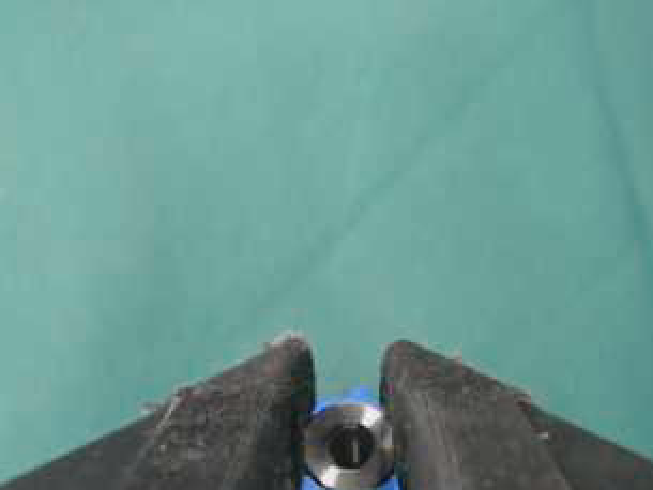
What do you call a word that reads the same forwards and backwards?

It is called a palindrome.

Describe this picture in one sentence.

Two dark, worn gripper fingers sit on either side of a shiny ring-shaped metal part with some blue around it, above a plain green surface with faint creases.

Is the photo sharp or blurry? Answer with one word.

Blurry

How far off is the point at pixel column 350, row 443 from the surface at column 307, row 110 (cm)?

~16.2 centimeters.

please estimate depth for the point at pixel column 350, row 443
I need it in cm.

~15.3 centimeters.

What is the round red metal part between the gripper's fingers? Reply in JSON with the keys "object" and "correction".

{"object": "a round metal part with a dark hole in its centre", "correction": "It is silver, not red."}

